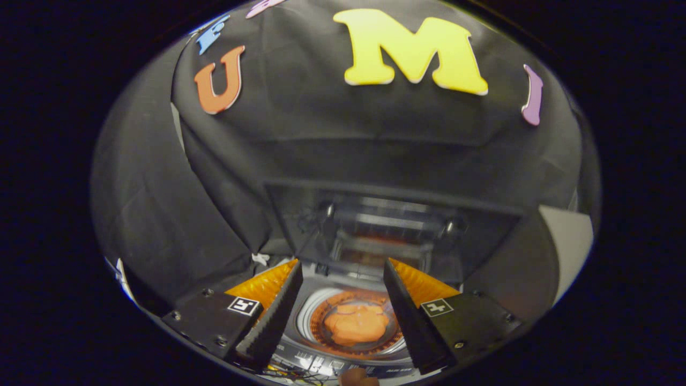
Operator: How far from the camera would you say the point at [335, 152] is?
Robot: 19.5 inches
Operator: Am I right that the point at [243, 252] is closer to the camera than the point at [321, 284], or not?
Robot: nope
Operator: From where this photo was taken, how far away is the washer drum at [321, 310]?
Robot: 11.7 inches
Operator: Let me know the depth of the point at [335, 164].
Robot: 20.8 inches
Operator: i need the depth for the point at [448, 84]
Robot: 10.7 inches
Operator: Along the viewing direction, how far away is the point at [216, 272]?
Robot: 29.0 inches
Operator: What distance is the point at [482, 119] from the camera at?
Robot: 12.2 inches
